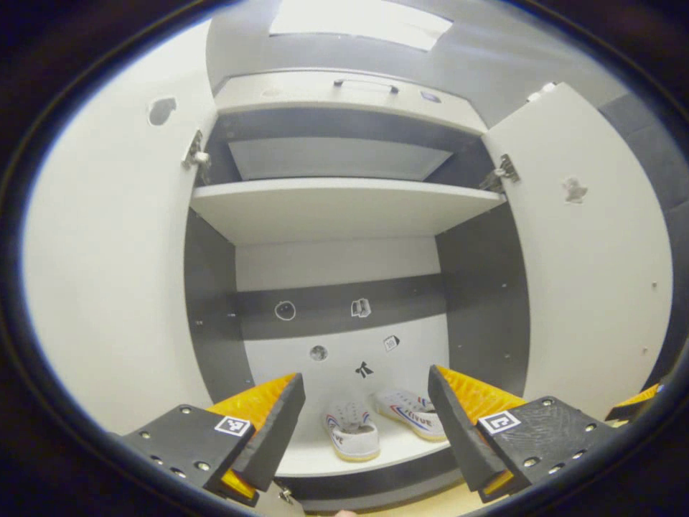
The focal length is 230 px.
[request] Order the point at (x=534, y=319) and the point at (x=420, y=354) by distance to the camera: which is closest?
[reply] It looks like the point at (x=534, y=319) is nearer.
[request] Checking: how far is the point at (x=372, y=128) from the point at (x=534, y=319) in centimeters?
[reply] I'd say 49.0 cm.
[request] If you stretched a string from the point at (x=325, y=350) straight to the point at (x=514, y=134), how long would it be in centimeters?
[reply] About 64.5 cm.
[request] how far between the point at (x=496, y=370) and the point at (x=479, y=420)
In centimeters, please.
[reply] Roughly 45.0 cm in a straight line.
